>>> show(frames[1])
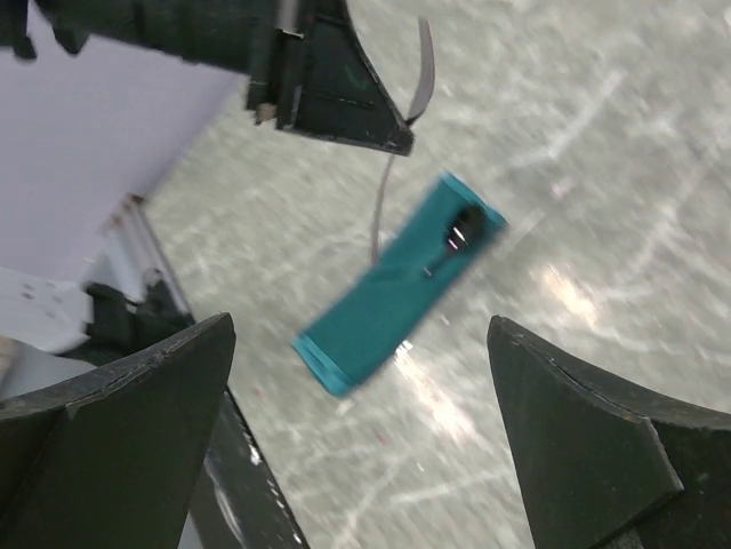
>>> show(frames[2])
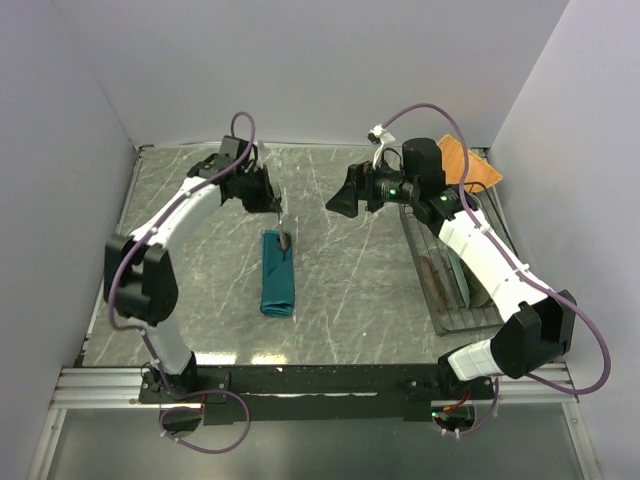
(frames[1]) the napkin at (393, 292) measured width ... 75 mm
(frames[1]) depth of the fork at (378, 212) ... 506 mm
